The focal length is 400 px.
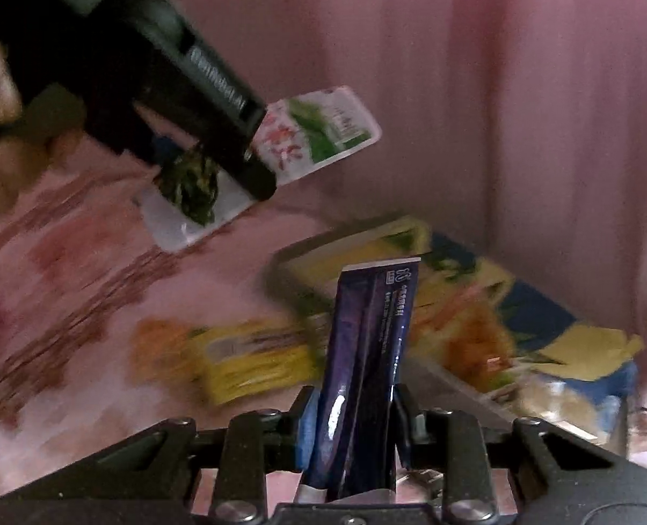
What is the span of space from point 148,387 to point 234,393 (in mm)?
66

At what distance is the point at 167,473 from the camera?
6.3 cm

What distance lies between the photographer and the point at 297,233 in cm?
47.6

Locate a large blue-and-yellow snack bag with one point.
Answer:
(511,337)

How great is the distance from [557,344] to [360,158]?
0.353 meters

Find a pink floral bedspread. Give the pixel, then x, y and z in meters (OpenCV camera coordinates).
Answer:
(55, 273), at (-0.251, 0.004, 0.313)

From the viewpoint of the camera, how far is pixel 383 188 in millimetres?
556

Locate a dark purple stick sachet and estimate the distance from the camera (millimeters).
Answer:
(372, 337), 121 millimeters

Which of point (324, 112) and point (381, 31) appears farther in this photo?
point (381, 31)

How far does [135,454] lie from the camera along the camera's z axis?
73mm

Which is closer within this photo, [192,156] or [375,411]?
[375,411]

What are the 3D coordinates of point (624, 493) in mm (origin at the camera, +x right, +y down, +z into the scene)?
(52, 39, 46)

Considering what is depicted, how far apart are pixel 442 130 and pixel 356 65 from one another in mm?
148

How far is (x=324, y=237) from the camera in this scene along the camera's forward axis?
0.424 meters

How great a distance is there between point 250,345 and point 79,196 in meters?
0.312

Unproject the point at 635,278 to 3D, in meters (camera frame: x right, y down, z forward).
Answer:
(0.396, 0.010, 0.397)

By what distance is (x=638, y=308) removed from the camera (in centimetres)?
39.6

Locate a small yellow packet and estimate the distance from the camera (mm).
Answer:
(238, 359), 265 mm

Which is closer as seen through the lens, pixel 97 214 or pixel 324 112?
pixel 324 112

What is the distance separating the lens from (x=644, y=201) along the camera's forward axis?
1.232ft

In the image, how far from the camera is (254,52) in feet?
1.768
